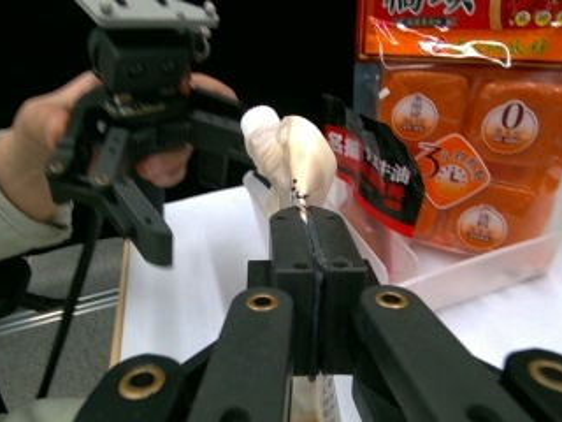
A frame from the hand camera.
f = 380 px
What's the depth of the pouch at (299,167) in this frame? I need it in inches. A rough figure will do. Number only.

5

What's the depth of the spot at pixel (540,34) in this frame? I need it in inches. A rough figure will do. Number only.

10

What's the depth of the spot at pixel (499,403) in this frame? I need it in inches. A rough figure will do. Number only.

2

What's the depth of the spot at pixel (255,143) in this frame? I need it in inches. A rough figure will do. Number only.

7

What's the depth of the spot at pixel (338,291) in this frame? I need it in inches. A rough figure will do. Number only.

3

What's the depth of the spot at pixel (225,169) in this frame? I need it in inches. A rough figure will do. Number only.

9

